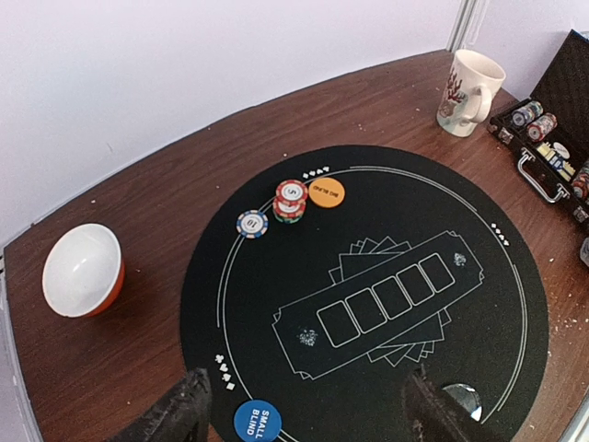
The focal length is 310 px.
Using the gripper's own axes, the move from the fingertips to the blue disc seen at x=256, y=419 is 0.050 meters to the left, 0.200 meters down and 0.102 meters forward.
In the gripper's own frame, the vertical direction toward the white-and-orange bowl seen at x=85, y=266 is down.
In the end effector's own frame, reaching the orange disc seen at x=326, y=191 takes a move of 0.025 meters to the right, 0.040 meters down and 0.335 meters forward.
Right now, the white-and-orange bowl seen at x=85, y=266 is 0.367 meters from the gripper tips.
